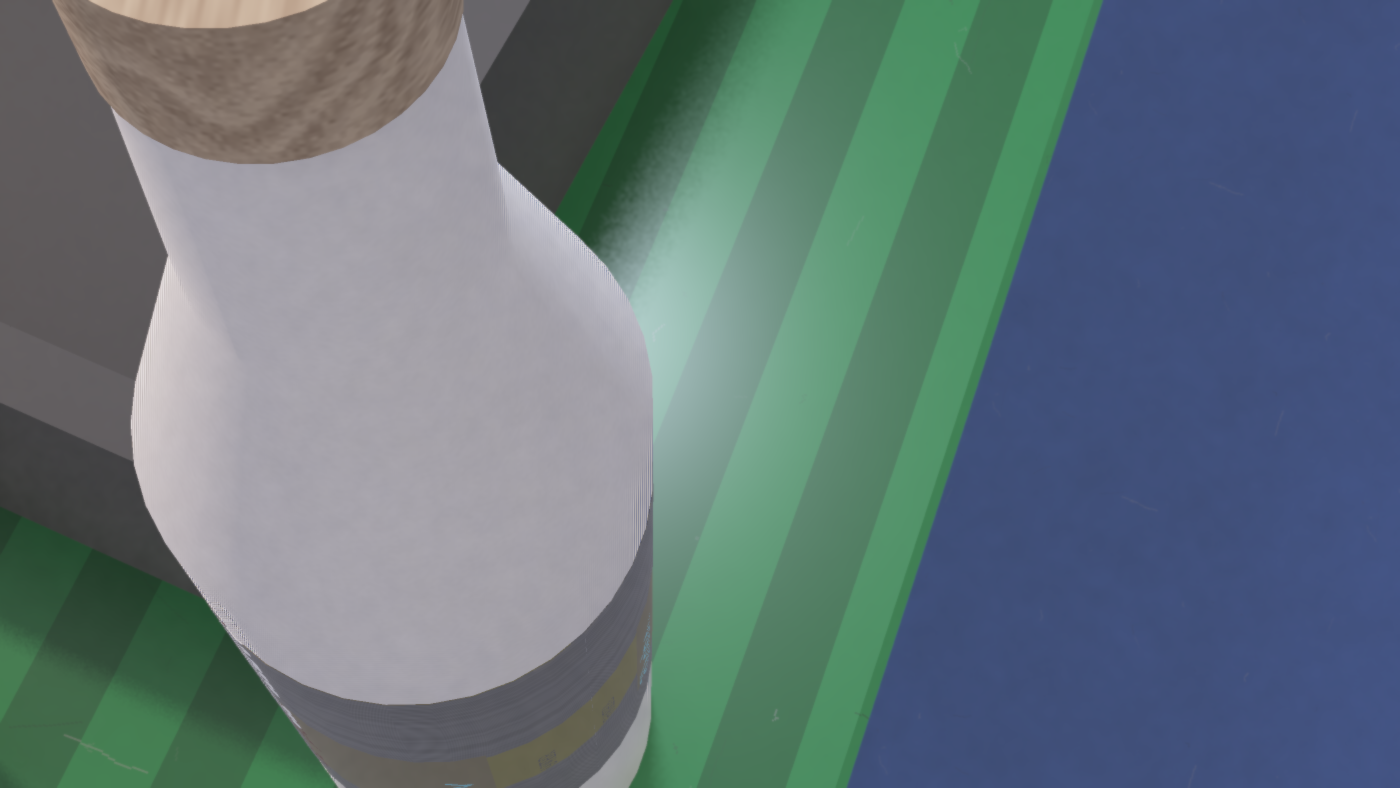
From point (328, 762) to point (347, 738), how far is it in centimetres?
3.5

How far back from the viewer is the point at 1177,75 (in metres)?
1.39

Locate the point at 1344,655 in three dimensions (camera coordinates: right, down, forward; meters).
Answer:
(0.422, 0.171, 1.200)

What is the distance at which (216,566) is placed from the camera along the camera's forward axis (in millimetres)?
197

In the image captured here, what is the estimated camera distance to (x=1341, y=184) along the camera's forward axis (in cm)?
134.9

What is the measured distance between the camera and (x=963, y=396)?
0.37 meters

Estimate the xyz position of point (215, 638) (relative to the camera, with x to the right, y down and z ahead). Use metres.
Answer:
(-0.090, 0.046, 0.341)

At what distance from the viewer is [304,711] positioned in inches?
9.41

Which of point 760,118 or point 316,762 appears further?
point 760,118

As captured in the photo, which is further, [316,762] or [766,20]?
[766,20]

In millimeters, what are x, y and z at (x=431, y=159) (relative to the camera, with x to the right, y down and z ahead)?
(-22, -19, 148)

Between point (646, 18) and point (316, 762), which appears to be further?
point (646, 18)

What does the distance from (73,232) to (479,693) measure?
195 millimetres

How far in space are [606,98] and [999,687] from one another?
34.12 inches

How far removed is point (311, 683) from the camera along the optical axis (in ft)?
0.72

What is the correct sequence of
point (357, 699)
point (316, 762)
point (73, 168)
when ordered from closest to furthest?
point (357, 699) < point (316, 762) < point (73, 168)

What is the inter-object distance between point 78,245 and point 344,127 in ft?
0.84

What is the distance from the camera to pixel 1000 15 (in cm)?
40.4

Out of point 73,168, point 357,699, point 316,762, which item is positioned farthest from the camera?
point 73,168

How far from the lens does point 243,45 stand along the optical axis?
12.3cm

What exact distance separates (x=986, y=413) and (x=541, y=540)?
3.576 ft

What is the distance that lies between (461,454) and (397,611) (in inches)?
0.92

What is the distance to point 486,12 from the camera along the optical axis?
311mm
